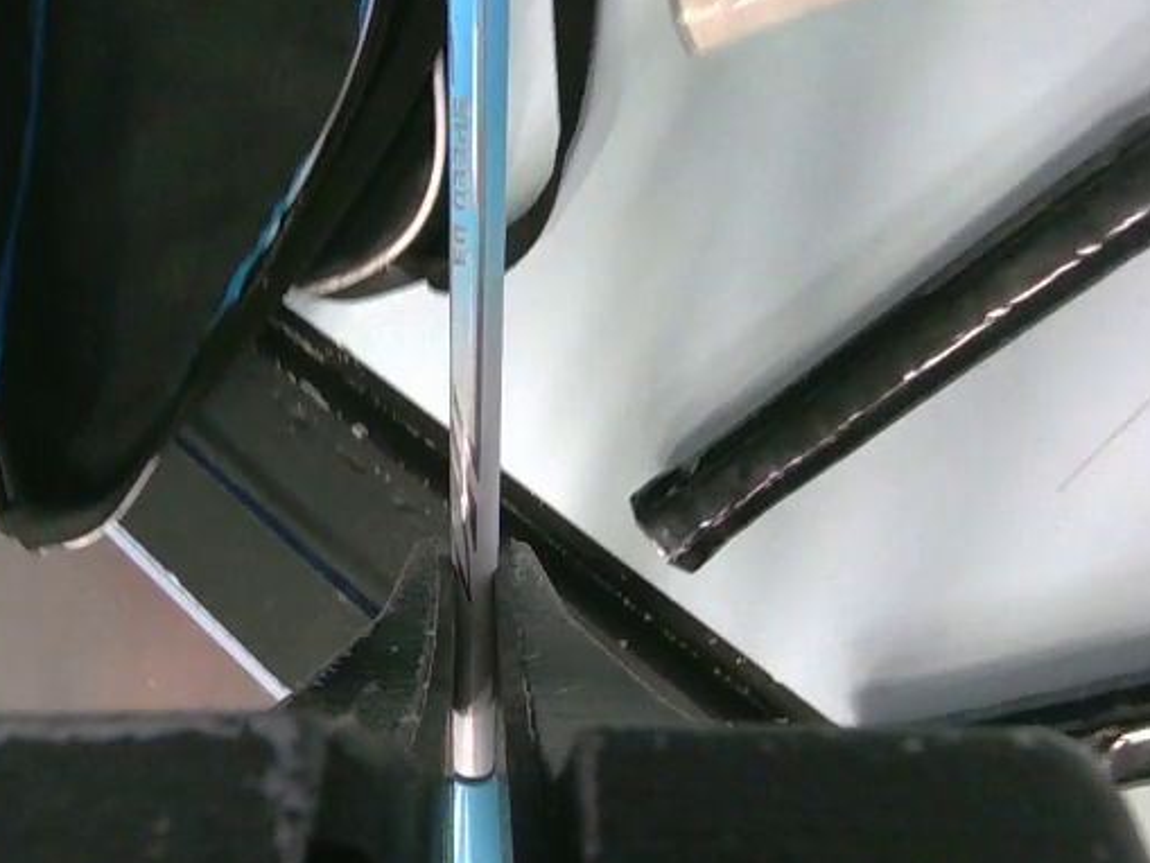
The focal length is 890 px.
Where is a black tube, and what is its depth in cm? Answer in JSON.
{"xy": [1133, 195], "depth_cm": 19.7}
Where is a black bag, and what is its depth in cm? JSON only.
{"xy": [123, 127], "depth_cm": 29.1}
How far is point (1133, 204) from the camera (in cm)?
19.7
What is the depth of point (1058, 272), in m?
0.20
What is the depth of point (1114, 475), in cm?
22.1
